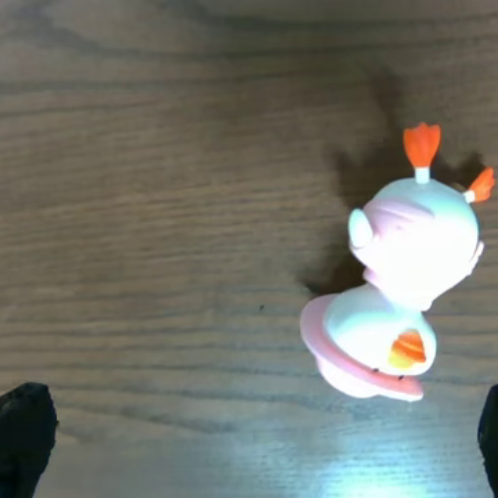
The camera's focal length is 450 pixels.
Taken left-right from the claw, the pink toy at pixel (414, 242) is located 7 cm to the right.
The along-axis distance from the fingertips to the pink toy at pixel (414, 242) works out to 10 cm.
